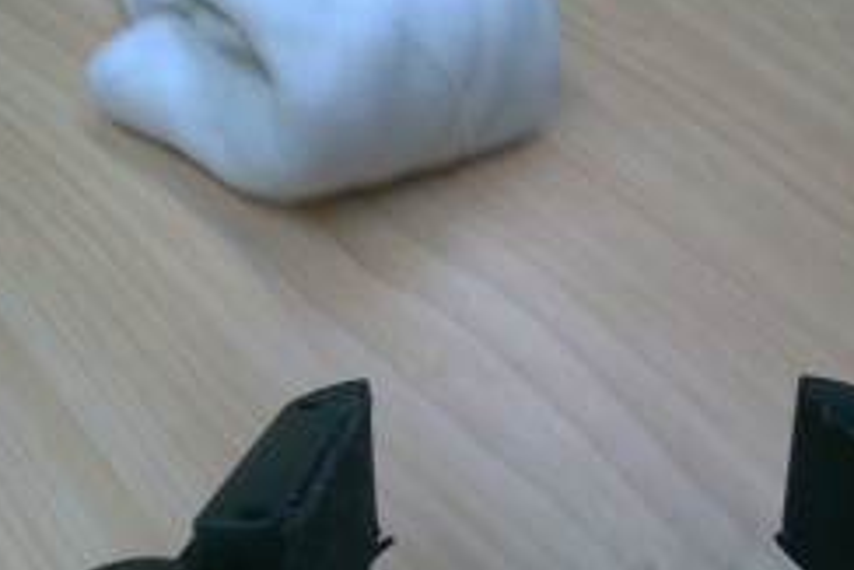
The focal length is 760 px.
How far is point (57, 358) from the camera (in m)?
0.161
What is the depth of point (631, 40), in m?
0.237
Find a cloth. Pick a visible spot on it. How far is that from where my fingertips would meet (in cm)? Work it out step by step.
Where the fingertips would meet: at (576, 435), depth ~ 11.2 cm
Cloth: at (330, 71), depth ~ 16.7 cm
Ahead = object depth - fingertip depth = 16.7 - 11.2 = 5.5 cm
Right of the fingertips ~ -5.0 cm
Down from the fingertips ~ -7.6 cm
Distance = sqrt(ahead**2 + right**2 + down**2) = sqrt(5.5**2 + (-5.0)**2 + (-7.6)**2) = 10.6 cm
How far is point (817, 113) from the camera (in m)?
0.230
